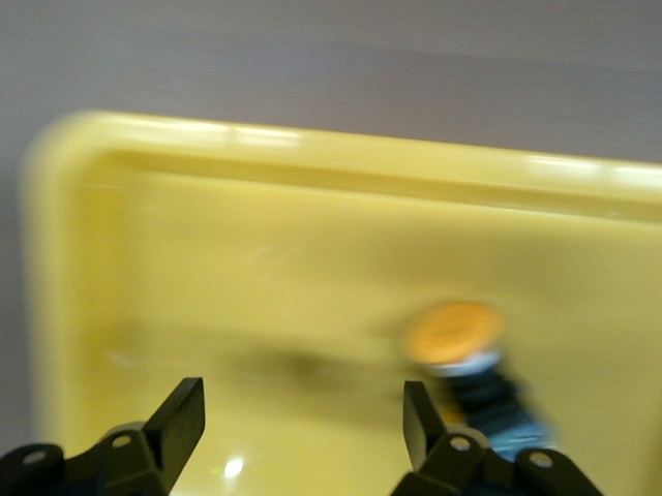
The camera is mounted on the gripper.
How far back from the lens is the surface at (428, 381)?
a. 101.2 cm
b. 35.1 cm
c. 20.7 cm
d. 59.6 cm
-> c
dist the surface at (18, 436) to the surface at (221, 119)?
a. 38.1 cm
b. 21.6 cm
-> b
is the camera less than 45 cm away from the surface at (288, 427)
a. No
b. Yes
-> b
